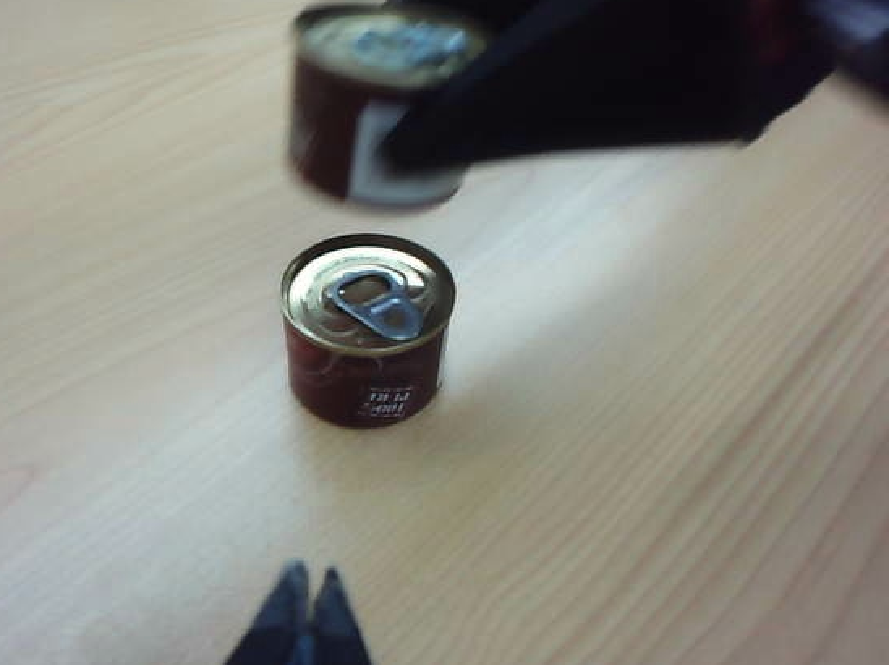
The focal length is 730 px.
Q1. Find the gripper displacement, left-right and up-down in the camera view, that aligns it with the lifted can at (378, 102). (Unit: m)
A1. Right: 0.007 m; up: 0.035 m.

Q2. The lifted can at (378, 102): how far in front of the fingers, along the direction the hand points in m?
A2. 0.114 m.

